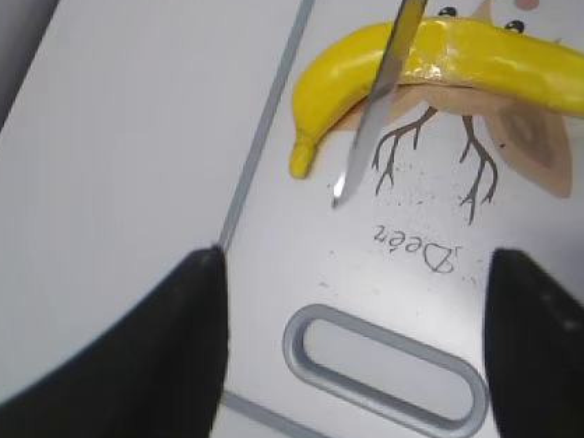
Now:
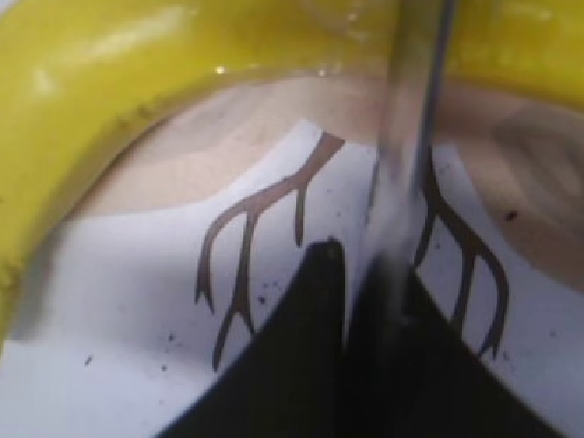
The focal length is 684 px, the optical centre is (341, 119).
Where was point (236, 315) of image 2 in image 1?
[386, 175]
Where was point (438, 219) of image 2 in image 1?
[471, 144]
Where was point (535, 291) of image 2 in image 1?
[509, 178]
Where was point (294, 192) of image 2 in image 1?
[415, 128]
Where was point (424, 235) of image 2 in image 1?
[465, 150]
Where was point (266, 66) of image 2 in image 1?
[406, 69]
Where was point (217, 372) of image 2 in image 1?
[376, 196]
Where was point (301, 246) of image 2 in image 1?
[415, 149]
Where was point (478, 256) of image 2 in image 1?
[487, 161]
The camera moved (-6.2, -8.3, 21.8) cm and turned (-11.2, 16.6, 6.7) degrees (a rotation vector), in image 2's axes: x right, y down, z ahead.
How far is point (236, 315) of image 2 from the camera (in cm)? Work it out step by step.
Same point in image 1: (386, 175)
Lens distortion: small
With the camera's turn undone = (386, 175) rotated by (11.2, -16.6, -6.7) degrees = (183, 46)
Shift in y = 46 − 315 = -269 px
Pixels from centre = 46 − 119 = -73 px
Depth = (focal length × move down − pixels from centre × move ahead) / shift = (684 × (-8.3) − (-73) × 21.8) / (-269) = (-5677.2 − (-1591.4)) / (-269) = -4085.8 / (-269) = 15.2 cm
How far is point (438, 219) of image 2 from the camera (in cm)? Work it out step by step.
Same point in image 1: (471, 144)
Lens distortion: small
With the camera's turn undone = (471, 144) rotated by (11.2, -16.6, -6.7) degrees = (265, 5)
Shift in y = 5 − 219 = -214 px
Pixels from centre = 5 − 119 = -114 px
Depth = (focal length × move down − pixels from centre × move ahead) / shift = (684 × (-8.3) − (-114) × 21.8) / (-214) = (-5677.2 − (-2485.2)) / (-214) = -3192 / (-214) = 14.9 cm
